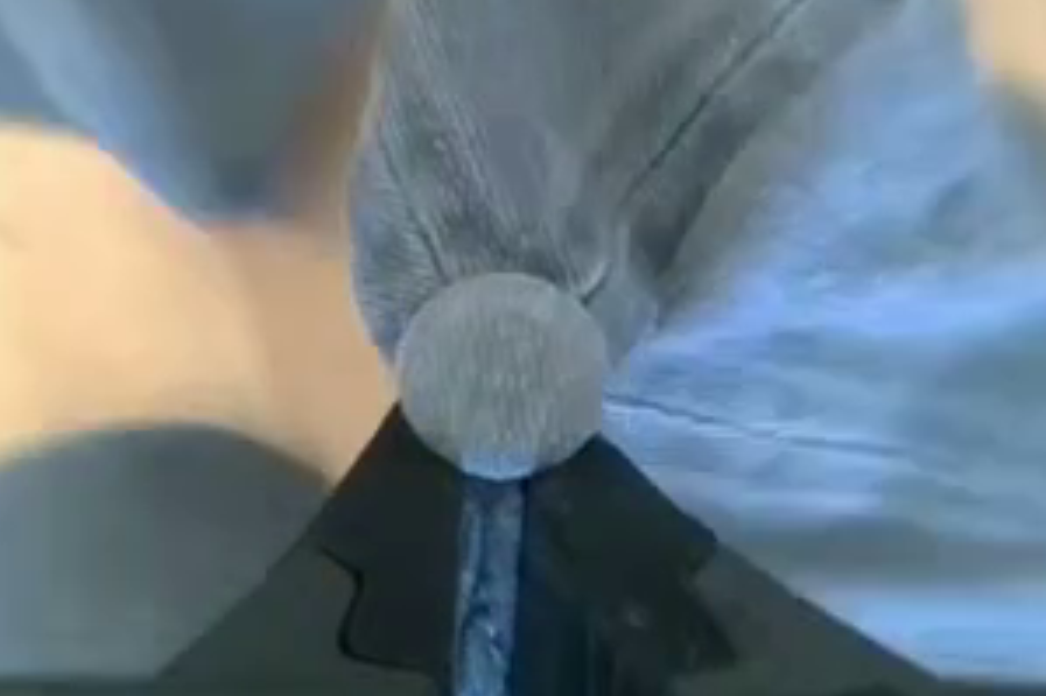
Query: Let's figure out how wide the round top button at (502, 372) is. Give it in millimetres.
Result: roughly 17 millimetres
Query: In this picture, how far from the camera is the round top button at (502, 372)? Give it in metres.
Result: roughly 0.09 metres
